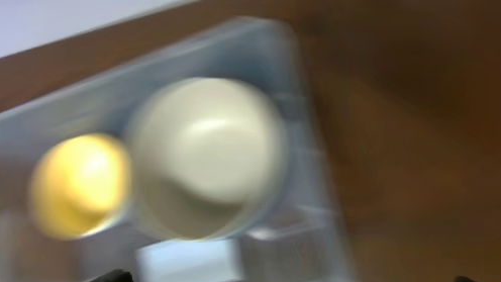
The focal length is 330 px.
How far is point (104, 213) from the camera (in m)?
0.415
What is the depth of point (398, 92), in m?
0.393
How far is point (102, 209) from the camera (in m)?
0.420
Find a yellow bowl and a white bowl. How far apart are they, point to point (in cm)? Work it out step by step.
Yellow bowl: at (80, 187), depth ≈ 42.4 cm
White bowl: at (207, 145), depth ≈ 39.1 cm
Difference in the image plane ≈ 18.2 cm
Depth difference = 42.4 − 39.1 = 3.3 cm
Distance = √(difference in the image plane² + depth difference²) = √(18.2² + 3.3²) = 18.5 cm
